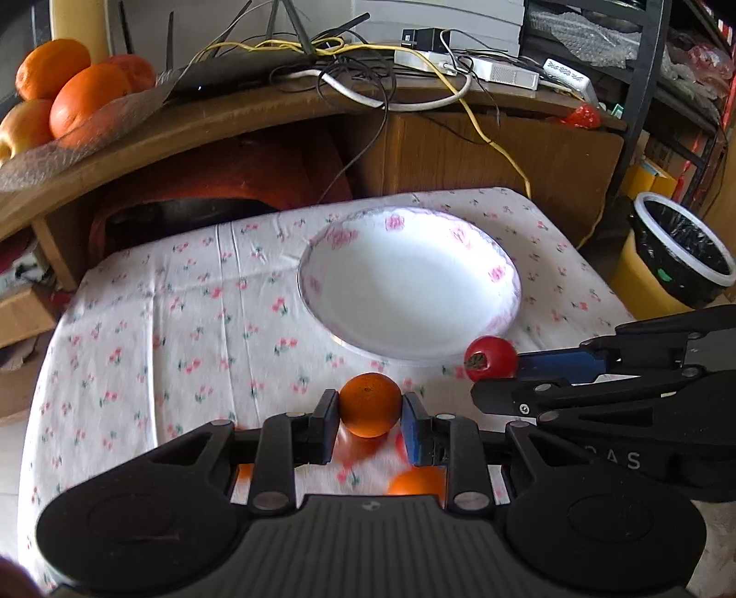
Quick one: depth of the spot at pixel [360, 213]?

I'd say 12.6 inches.

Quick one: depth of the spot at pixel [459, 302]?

I'd say 11.2 inches.

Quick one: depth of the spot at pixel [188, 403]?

I'd say 8.6 inches.

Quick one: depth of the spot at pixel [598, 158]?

I'd say 16.9 inches.

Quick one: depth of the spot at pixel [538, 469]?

I'd say 2.6 inches.

